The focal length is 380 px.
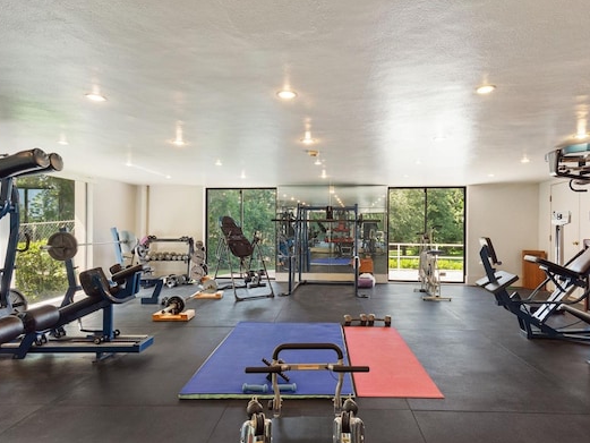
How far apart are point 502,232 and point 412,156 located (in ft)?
15.5

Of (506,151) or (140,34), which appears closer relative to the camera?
(140,34)

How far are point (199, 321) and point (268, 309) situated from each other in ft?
3.88

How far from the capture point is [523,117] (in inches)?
138

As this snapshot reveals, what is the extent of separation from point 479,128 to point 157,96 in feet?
10.4

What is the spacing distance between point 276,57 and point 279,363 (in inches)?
68.7

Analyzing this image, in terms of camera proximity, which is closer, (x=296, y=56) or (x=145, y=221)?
(x=296, y=56)

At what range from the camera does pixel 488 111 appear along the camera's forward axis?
3316mm

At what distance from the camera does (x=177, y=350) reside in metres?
4.08

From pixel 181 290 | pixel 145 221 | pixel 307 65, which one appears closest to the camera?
pixel 307 65

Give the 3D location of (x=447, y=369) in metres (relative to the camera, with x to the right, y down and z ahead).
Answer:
(1.43, 1.38, 3.53)

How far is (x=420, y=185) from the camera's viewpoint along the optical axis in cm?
937

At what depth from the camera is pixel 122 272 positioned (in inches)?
161

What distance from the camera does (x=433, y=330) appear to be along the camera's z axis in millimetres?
4954

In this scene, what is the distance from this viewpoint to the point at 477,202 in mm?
9080

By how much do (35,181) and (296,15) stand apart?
21.5 feet

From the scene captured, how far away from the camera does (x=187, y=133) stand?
4.18 m

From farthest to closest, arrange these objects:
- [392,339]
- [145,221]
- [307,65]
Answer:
[145,221] > [392,339] > [307,65]

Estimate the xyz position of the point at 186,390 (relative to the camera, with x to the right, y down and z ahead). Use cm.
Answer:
(-87, 135, 302)

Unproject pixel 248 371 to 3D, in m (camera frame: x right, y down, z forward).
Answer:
(-0.22, 0.72, 1.81)

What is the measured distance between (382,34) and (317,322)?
4.08 meters

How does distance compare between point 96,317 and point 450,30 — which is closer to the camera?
point 450,30

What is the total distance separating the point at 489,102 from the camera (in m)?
3.06
